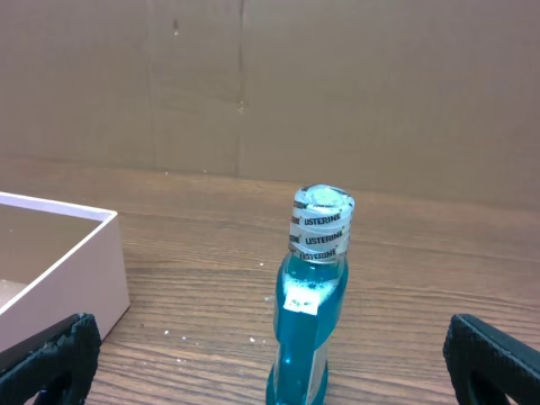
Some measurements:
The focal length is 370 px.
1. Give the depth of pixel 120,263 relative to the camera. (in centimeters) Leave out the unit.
31.2
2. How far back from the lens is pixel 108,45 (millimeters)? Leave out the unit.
553
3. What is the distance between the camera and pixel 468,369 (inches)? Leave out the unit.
3.3
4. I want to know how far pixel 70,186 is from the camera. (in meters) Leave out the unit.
0.566
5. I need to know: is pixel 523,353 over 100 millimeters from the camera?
no
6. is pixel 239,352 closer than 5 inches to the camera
no
